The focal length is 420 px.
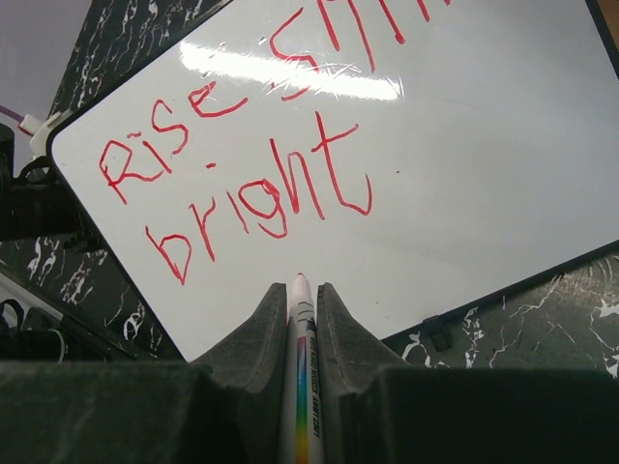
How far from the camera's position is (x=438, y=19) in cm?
28.5

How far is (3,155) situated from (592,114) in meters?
0.480

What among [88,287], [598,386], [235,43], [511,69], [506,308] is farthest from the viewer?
[88,287]

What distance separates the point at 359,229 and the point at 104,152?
225 millimetres

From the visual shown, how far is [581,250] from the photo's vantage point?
0.307 metres

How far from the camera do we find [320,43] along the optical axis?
0.993 feet

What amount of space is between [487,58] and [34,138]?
46.2cm

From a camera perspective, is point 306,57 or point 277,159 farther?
point 277,159

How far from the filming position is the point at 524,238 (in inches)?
12.31

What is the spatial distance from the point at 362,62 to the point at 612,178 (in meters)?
0.194

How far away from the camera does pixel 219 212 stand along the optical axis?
1.151 ft

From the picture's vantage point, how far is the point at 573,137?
0.949 feet

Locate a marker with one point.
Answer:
(301, 353)

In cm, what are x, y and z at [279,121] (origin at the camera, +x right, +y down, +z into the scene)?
(-2.4, -8.5, 32.3)

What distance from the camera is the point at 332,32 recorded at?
29.9 centimetres

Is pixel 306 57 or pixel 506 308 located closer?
pixel 306 57

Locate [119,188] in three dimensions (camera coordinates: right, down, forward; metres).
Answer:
(-0.165, -0.037, 0.362)

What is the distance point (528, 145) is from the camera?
29.6cm
